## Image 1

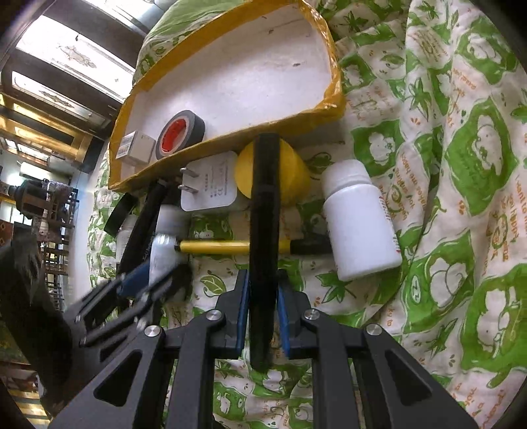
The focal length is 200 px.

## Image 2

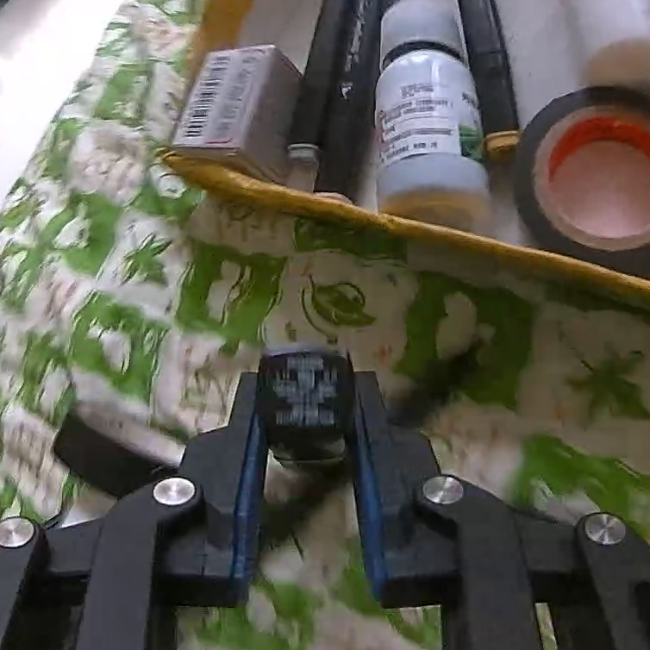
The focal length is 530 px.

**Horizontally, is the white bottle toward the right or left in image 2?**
right

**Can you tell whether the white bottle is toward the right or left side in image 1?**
right

